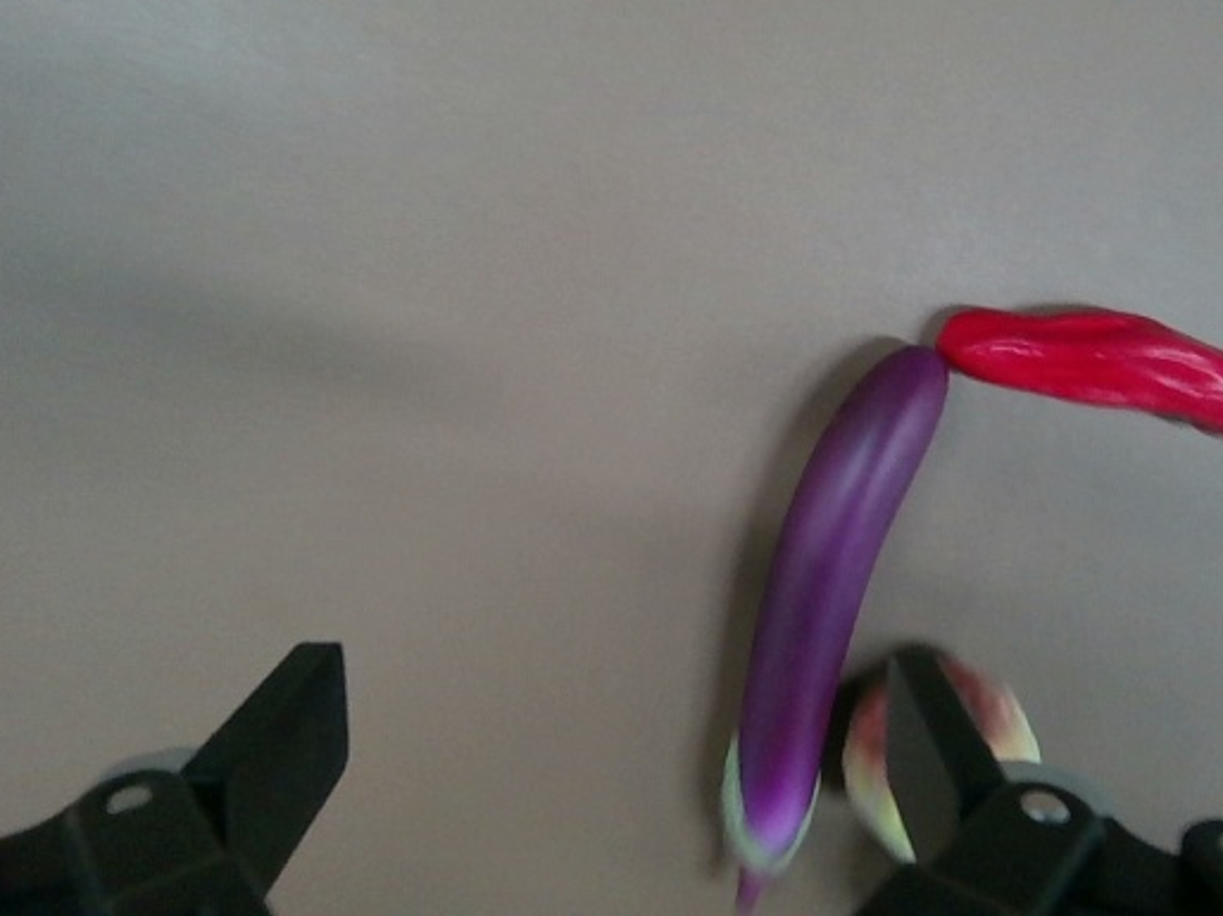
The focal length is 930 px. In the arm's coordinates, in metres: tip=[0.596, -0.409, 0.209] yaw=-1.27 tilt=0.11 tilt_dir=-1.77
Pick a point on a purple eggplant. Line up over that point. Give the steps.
Purple eggplant: at (867, 458)
Where the gripper would land: (601, 437)
Error right in the picture: about 0.099 m
Error up in the picture: about -0.005 m
Picture right, in the arm's axes = (cos(yaw), sin(yaw)) = (cos(-1.27), sin(-1.27)) = (0.296, -0.955)
Picture up, in the arm's axes = (-sin(yaw), cos(yaw)) = (0.955, 0.296)
Move = error right * picture right + error up * picture up = 0.099 * (0.296, -0.955) + (-0.005) * (0.955, 0.296) = (0.025, -0.096) m
New position = tip + move = (0.596, -0.409) + (0.025, -0.096) = (0.621, -0.505) m
Distance to move = sqrt(0.025^2 + (-0.096)^2) = 0.099 m
Lined up before the move (within 0.02 m)? 0.099 >= 0.02, so no
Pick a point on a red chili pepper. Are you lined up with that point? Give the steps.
Red chili pepper: at (1105, 358)
Where the gripper would land: (601, 437)
Error right in the picture: about 0.195 m
Error up in the picture: about 0.030 m
Picture right, in the arm's axes = (cos(yaw), sin(yaw)) = (cos(-1.27), sin(-1.27)) = (0.296, -0.955)
Picture up, in the arm's axes = (-sin(yaw), cos(yaw)) = (0.955, 0.296)
Move = error right * picture right + error up * picture up = 0.195 * (0.296, -0.955) + 0.030 * (0.955, 0.296) = (0.086, -0.177) m
New position = tip + move = (0.596, -0.409) + (0.086, -0.177) = (0.682, -0.586) m
Distance to move = sqrt(0.086^2 + (-0.177)^2) = 0.197 m
Lined up (within 0.02 m)? 0.197 >= 0.02, so no
